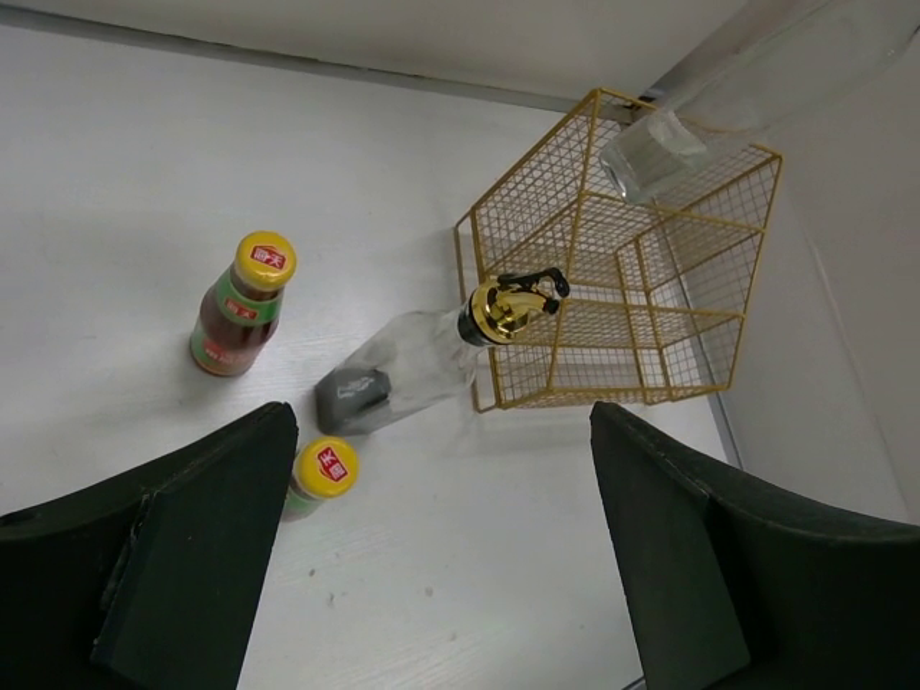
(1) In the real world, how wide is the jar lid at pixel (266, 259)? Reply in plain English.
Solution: The real-world width of the jar lid at pixel (266, 259) is close to 3.3 centimetres.
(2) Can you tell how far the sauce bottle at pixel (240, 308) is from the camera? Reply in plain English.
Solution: The distance between the camera and the sauce bottle at pixel (240, 308) comes out to 34.7 centimetres.
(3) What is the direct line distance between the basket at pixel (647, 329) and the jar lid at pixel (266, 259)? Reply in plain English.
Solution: The real-world distance between the basket at pixel (647, 329) and the jar lid at pixel (266, 259) is approximately 56.0 centimetres.
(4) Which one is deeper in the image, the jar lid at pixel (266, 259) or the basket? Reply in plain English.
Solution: Ranking the basket and the jar lid at pixel (266, 259) by depth, the farther comes out as the basket.
